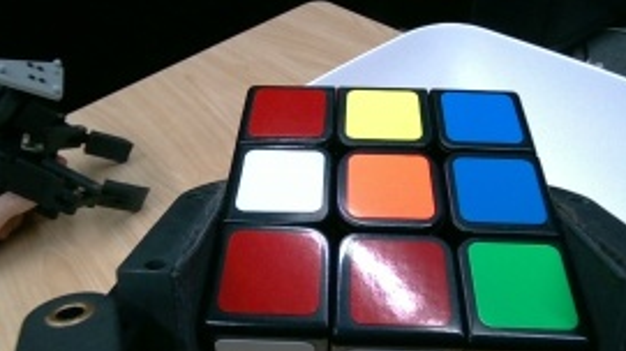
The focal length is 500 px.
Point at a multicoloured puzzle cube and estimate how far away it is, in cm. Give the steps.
Location: (396, 322)
Endpoints: (221, 263), (572, 270)
Apparent span = sqrt((572 - 221)^2 + (270 - 263)^2) = 351 px
Physical span ≈ 5.6 cm
Distance = focal length * physical span / apparent span = 500 * 5.6 / 351 = 8.0 cm
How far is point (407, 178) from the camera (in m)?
0.09
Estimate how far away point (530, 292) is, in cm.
7.8
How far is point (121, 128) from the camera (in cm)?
53.7
